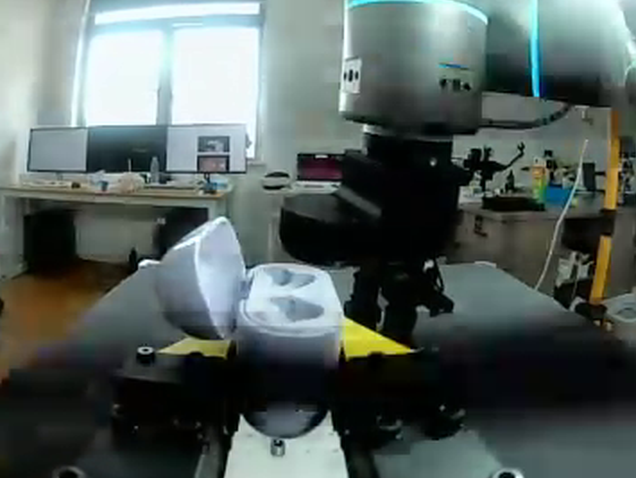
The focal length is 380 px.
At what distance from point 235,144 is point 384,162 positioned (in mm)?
2371

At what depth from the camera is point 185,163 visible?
2.401 m

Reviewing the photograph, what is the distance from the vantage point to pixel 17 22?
5.838 ft

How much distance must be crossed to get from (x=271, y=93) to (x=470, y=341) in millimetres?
2623

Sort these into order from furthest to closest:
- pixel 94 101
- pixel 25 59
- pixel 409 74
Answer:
1. pixel 94 101
2. pixel 25 59
3. pixel 409 74

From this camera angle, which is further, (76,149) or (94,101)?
(94,101)

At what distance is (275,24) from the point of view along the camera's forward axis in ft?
8.406

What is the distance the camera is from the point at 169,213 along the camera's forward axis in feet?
7.519

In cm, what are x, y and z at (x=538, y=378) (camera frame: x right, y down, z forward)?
(22.2, 14.9, 31.7)

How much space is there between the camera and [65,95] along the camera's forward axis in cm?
244.3

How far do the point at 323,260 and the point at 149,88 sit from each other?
3.024 m

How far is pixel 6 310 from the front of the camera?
1.691m

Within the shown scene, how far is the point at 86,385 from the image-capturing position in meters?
0.282

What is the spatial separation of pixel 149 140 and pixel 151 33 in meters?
1.054

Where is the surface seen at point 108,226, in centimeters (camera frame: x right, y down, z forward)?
(-168.0, -5.2, 271.3)

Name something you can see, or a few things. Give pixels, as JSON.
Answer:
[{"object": "pale earbud case", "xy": [287, 308]}]

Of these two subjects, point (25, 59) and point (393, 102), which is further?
point (25, 59)

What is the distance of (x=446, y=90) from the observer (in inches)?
7.44
